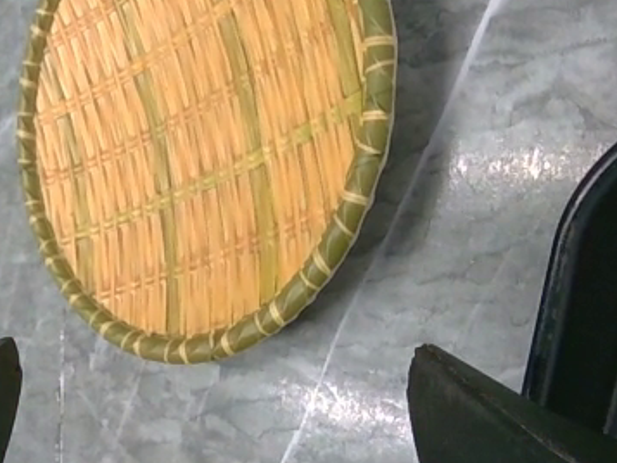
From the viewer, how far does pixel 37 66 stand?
28.1cm

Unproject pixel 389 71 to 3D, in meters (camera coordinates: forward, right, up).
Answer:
(0.187, 0.021, 0.042)

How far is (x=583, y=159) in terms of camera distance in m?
0.181

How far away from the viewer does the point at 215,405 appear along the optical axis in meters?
0.251

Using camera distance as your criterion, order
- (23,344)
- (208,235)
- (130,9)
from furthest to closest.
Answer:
(23,344), (130,9), (208,235)

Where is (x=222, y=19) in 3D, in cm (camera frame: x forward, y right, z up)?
(23.7, -3.0, 7.3)

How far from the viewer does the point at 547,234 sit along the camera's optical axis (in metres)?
0.186

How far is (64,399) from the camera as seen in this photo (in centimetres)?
30.6

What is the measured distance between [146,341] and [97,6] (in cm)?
13.5

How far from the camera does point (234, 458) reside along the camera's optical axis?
246 millimetres

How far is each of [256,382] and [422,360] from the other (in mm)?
111

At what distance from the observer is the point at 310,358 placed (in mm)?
227

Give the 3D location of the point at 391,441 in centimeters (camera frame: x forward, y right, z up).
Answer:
(21.0, 2.5, -6.5)

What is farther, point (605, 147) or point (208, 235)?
point (208, 235)

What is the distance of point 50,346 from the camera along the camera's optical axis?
0.311 m

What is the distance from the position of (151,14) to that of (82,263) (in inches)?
3.97

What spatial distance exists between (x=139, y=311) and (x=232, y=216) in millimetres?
54

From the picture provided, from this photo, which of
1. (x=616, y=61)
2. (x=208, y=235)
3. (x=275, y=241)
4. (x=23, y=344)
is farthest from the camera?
(x=23, y=344)

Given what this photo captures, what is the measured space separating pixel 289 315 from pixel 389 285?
0.106 ft

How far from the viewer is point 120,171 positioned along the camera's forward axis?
26.6 centimetres

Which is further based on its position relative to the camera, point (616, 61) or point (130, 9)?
point (130, 9)

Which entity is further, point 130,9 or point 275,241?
point 130,9
